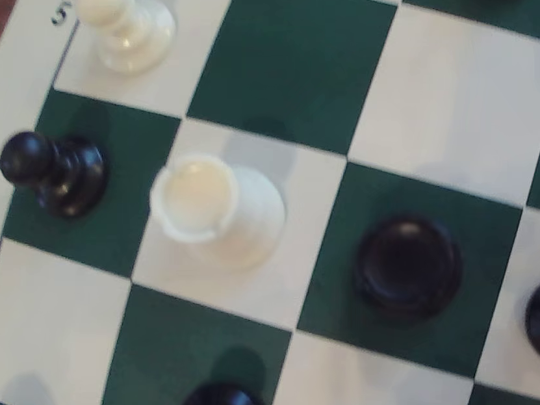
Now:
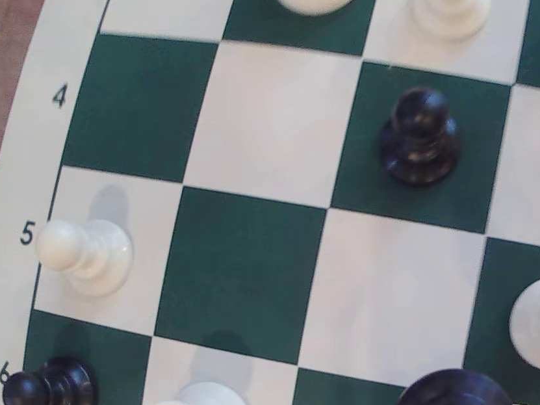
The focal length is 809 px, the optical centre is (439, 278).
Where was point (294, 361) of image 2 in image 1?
[343, 151]
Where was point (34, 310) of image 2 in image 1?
[53, 90]
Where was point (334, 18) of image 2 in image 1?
out of view
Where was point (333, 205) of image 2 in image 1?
[405, 0]
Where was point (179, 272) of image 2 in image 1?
[225, 53]
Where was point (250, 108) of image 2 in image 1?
out of view
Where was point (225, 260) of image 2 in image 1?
[279, 44]
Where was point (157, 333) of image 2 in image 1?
[190, 115]
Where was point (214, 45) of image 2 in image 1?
out of view
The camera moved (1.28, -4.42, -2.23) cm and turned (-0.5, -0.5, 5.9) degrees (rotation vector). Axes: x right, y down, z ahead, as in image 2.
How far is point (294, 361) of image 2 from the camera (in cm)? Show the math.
Match in image 1: (343, 151)
Lens distortion: small
Without the rotation = (343, 151) rotated by (0.5, 0.5, -5.9) degrees = (337, 154)
Disparity in y = 154 - 361 = -207 px
Pixels from centre = 154 - 278 = -124 px
Depth = (focal length * move down - pixels from centre * move ahead) / disparity = (809 * (-4.42) - (-124) * (-2.23)) / (-207) = (-3575.78 - 276.52) / (-207) = -3852.3 / (-207) = 18.6 cm
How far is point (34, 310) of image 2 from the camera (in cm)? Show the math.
Match in image 1: (53, 90)
Lens distortion: too large to triangulate
Depth ~ 18.4 cm
